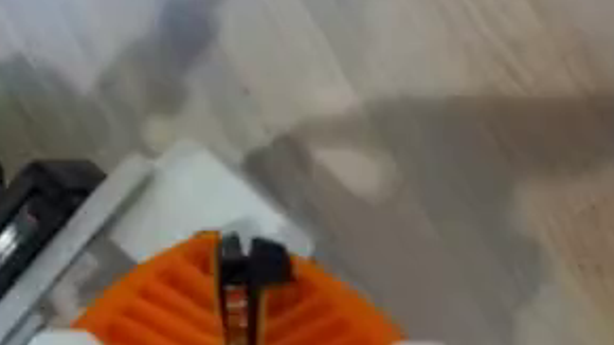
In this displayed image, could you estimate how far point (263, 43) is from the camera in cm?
39.4

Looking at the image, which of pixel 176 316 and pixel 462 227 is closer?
pixel 176 316

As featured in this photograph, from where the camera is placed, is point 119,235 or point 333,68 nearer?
point 119,235

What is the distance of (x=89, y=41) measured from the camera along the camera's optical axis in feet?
1.322

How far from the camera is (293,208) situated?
1.307ft

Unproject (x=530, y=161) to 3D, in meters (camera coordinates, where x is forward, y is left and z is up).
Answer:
(0.385, -0.106, 0.005)

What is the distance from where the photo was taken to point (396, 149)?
39.1cm

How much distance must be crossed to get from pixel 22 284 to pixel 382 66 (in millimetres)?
228

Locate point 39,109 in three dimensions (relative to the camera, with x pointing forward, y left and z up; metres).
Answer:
(0.409, 0.144, 0.035)

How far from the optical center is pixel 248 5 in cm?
39.4

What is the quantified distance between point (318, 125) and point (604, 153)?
0.135m

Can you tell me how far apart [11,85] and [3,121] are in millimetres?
20

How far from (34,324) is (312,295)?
9.1 centimetres

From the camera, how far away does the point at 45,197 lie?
8.30 inches

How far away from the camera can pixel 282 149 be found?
39.7 centimetres

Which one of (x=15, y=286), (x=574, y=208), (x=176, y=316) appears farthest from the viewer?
(x=574, y=208)

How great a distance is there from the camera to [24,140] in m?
0.411

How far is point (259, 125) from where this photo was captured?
397 millimetres

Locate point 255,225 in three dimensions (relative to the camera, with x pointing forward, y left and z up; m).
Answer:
(0.219, 0.015, -0.015)

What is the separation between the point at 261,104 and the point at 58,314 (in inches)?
7.78

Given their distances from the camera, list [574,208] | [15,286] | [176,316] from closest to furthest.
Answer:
[176,316] → [15,286] → [574,208]

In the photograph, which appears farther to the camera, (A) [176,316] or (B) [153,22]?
(B) [153,22]

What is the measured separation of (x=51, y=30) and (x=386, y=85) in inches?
6.97
